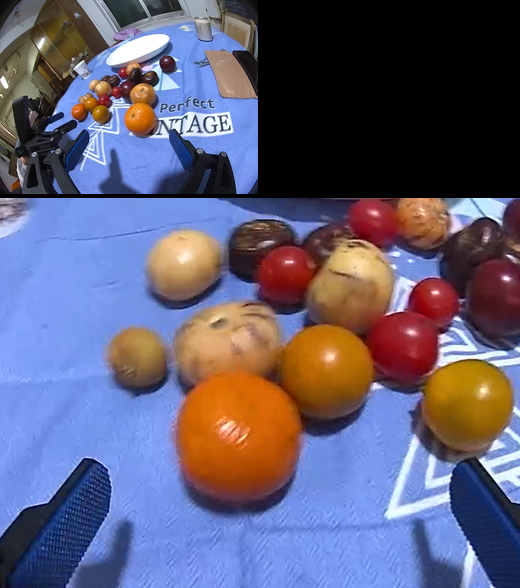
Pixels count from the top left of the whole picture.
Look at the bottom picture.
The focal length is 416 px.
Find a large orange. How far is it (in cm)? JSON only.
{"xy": [239, 437], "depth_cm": 12.9}
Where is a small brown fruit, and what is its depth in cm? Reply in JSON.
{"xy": [137, 357], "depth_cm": 17.1}
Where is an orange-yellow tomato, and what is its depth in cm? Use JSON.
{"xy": [326, 371], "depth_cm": 15.5}
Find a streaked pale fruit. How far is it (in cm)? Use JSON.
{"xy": [226, 342], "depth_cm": 15.8}
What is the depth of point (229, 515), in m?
0.144
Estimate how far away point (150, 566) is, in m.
0.128
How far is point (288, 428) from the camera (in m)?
0.138
